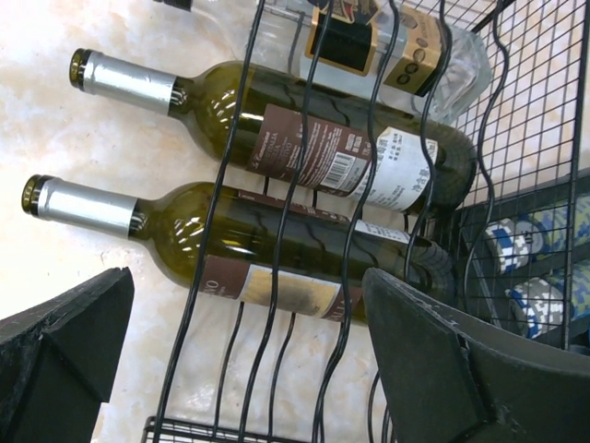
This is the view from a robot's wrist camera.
Q: After a 90-degree clockwise rotation of the image, is the wine bottle at <163, 221> positioned above or below the brown label at <336, 157>?
A: above
Q: Which side of the wine bottle at <163, 221>, right or left as the camera sees it, would you poke so that it slides farther from the brown label at <336, 157>?
A: right
